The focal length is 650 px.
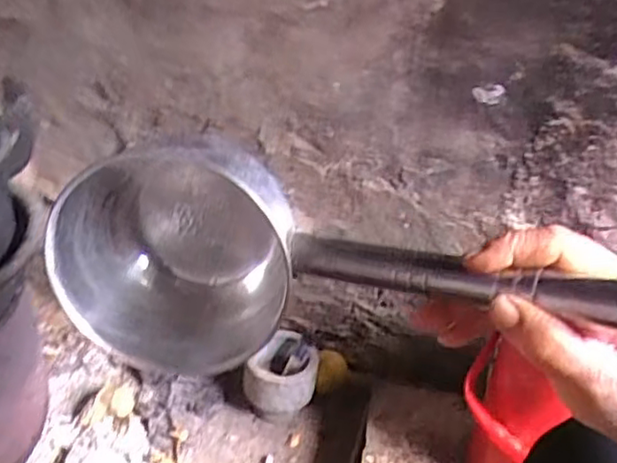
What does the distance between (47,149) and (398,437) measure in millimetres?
652

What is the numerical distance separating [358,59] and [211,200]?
38.8cm

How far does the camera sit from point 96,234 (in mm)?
448

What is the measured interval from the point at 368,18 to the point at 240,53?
0.165 meters

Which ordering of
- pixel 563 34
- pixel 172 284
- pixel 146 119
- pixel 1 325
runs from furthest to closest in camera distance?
pixel 146 119 → pixel 563 34 → pixel 1 325 → pixel 172 284

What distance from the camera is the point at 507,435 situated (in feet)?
2.373

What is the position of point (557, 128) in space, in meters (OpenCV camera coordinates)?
(0.300, -0.124, 0.778)

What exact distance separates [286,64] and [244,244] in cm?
38.4

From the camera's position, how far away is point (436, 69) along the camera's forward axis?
0.767 metres

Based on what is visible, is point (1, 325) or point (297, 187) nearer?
point (1, 325)

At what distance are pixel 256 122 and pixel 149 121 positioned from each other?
0.515ft

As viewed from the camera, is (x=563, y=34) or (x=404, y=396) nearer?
(x=563, y=34)

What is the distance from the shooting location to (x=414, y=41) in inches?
29.50

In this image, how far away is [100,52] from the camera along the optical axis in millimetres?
852

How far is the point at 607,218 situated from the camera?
834 millimetres

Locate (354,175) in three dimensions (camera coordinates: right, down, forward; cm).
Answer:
(6.2, -7.5, 87.3)

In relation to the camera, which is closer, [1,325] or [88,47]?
[1,325]

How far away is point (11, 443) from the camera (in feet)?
2.186

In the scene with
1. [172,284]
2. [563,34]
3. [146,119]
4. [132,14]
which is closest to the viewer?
[172,284]

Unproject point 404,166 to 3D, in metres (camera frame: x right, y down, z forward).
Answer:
(0.125, -0.085, 0.850)

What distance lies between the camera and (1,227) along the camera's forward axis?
628 millimetres

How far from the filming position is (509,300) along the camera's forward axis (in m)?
0.300

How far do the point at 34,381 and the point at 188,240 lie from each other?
37.0cm
